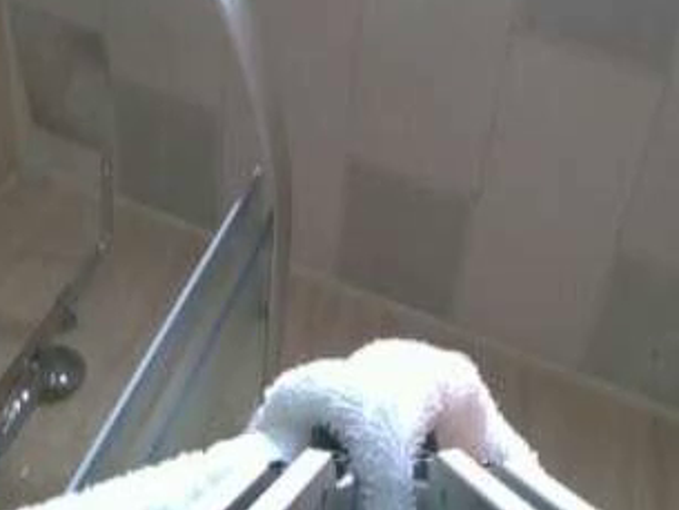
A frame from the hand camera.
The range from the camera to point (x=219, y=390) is 124.9 cm.
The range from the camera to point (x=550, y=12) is 136.3 cm.
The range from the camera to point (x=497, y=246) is 161.4 cm.
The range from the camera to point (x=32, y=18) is 134.1 cm.
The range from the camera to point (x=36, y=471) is 137.7 cm.
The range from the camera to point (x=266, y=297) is 137.2 cm.
